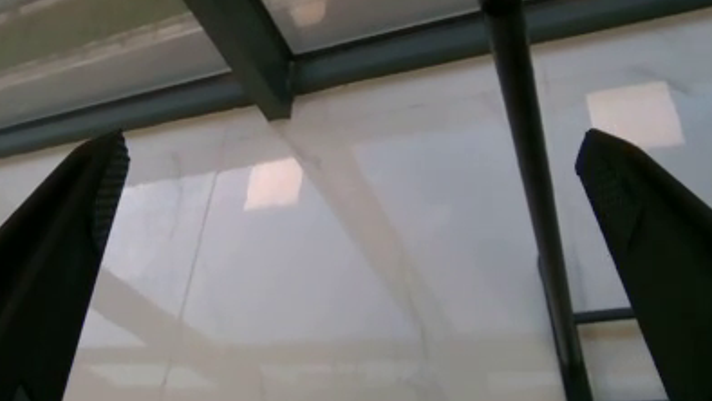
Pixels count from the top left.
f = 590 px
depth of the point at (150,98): 5.7 ft
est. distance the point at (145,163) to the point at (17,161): 2.1 ft
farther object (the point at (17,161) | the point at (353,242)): the point at (17,161)
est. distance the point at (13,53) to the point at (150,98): 1.5 ft
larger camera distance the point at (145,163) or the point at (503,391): the point at (145,163)
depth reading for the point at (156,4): 4.9 ft
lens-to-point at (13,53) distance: 5.5 ft
